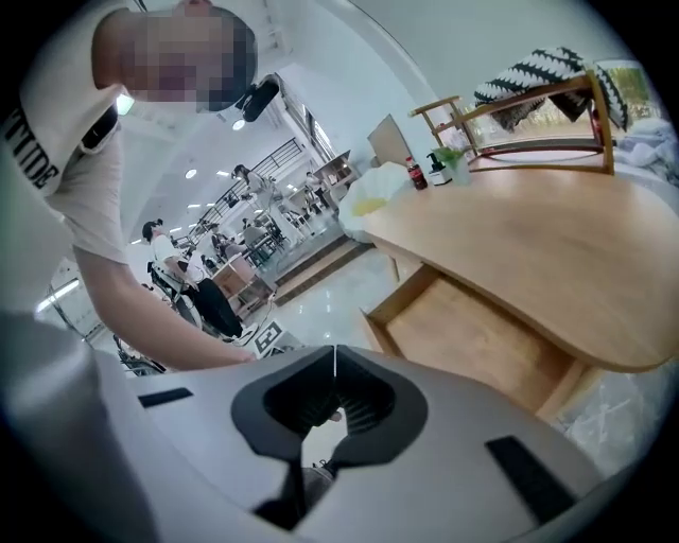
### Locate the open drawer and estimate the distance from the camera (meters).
x=477, y=329, 0.21 m

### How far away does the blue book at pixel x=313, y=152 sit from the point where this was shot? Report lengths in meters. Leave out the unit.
not in this picture

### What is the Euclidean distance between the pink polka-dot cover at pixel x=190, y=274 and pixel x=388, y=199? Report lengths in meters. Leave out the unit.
not in this picture

